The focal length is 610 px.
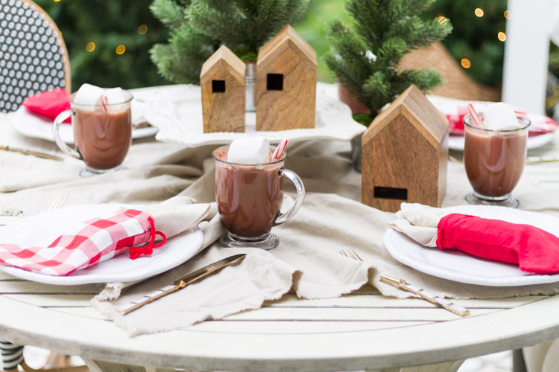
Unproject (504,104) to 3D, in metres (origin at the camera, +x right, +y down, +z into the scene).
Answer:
(0.42, -0.15, 1.14)

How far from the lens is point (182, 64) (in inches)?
57.5

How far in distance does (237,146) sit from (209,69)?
32 centimetres

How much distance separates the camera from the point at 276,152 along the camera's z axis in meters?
0.97

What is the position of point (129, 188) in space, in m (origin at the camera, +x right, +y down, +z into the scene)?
(-0.30, 0.01, 1.20)

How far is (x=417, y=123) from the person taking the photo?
1107mm

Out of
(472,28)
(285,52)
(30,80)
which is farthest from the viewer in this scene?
(472,28)

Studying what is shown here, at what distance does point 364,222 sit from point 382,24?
478 millimetres

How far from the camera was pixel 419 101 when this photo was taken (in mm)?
1187

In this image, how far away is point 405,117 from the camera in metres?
1.11

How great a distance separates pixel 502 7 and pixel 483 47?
22 cm

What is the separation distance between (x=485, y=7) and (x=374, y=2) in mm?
2053

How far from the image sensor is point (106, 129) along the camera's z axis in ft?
4.16

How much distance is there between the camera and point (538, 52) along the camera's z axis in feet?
8.67

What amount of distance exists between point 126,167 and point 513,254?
2.81 feet

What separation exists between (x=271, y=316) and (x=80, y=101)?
2.32ft

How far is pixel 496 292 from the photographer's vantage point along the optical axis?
839 mm

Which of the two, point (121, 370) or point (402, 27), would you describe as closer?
point (121, 370)

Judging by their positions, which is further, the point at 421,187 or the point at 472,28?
the point at 472,28

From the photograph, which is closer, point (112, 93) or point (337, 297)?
point (337, 297)

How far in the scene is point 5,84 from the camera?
77.2 inches

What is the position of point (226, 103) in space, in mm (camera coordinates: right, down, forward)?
(-107, -167, 1223)

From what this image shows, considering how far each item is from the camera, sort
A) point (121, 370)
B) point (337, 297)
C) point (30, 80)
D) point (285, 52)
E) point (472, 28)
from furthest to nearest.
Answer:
point (472, 28) > point (30, 80) > point (285, 52) > point (121, 370) > point (337, 297)
